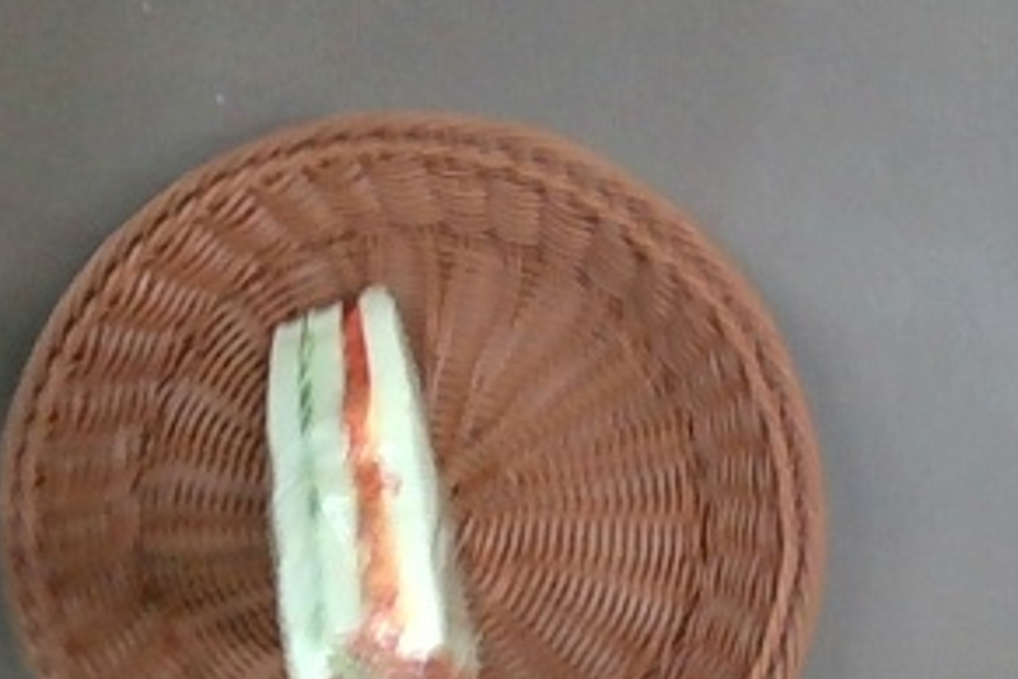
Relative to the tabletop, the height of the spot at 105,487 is 2 cm.
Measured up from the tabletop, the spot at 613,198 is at 4 cm.
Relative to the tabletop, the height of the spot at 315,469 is 8 cm.
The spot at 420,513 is 10 cm above the tabletop.
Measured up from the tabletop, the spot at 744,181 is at 0 cm.
